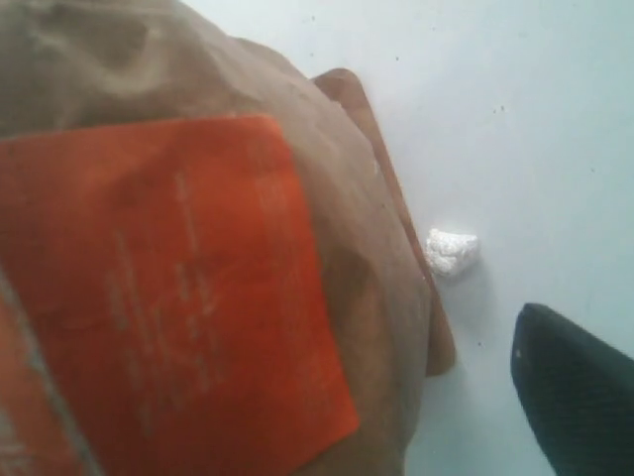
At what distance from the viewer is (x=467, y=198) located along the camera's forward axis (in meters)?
0.18

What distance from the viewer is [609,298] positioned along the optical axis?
0.551 feet

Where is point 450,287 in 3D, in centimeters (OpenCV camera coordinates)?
(5.0, 2.6, 18.1)

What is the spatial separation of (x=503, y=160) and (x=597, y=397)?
10.1 cm

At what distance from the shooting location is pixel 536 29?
0.17m

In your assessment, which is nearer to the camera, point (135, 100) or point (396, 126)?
point (135, 100)

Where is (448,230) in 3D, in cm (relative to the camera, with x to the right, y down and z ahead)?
(4.9, 0.5, 17.9)

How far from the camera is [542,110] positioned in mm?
169

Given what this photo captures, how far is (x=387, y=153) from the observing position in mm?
181

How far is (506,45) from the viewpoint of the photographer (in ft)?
0.56

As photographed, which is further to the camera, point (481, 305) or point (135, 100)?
point (481, 305)

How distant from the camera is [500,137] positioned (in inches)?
6.80

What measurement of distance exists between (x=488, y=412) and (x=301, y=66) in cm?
14.7

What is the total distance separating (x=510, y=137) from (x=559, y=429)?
0.339 feet

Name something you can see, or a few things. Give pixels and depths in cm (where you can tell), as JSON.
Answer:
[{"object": "pouch", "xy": [199, 297]}, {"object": "crumb", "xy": [451, 251], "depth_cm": 17.9}]

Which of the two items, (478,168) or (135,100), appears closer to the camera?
(135,100)

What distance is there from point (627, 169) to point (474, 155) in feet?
0.16

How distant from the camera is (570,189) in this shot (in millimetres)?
168
